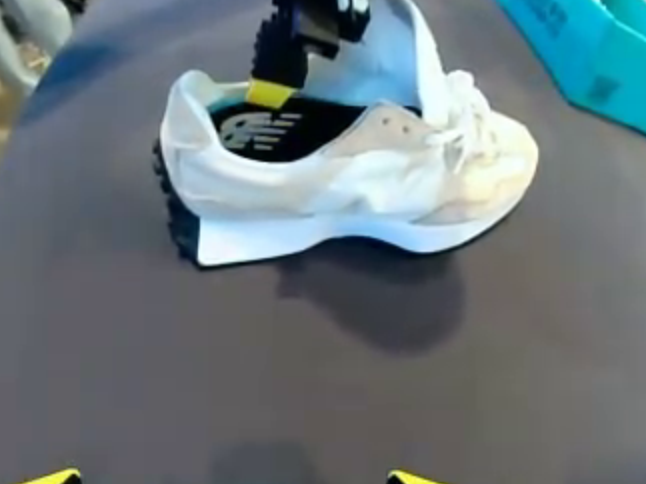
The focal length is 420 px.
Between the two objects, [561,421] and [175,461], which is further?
[561,421]

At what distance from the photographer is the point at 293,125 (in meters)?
0.272

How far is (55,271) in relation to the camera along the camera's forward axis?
26.9cm

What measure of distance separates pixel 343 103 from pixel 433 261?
5.05 inches

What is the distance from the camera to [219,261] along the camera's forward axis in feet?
0.917

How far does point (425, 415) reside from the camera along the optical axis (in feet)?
0.805

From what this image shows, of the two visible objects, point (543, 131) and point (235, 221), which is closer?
point (235, 221)

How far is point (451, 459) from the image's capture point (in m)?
0.232

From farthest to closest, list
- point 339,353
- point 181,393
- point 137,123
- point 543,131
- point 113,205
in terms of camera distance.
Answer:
1. point 543,131
2. point 137,123
3. point 113,205
4. point 339,353
5. point 181,393

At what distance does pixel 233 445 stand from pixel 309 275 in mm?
123

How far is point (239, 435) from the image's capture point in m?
0.226

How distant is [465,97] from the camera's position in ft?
0.822

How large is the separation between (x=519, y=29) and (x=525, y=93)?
7.76 inches

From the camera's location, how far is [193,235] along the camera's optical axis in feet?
0.946

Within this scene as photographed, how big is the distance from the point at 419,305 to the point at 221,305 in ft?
0.443

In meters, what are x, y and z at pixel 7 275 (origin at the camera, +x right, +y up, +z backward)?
(-0.246, -0.016, -0.264)

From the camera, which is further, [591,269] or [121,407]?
[591,269]

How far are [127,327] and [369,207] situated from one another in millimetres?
174

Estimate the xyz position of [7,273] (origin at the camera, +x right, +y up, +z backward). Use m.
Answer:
(-0.247, -0.014, -0.265)

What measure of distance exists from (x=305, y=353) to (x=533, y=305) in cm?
18.3

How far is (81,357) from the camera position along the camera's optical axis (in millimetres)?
238

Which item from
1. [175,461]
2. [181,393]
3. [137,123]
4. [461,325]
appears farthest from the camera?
[137,123]

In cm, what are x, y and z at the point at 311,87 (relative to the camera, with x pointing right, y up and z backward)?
(-0.4, 10.4, -27.0)
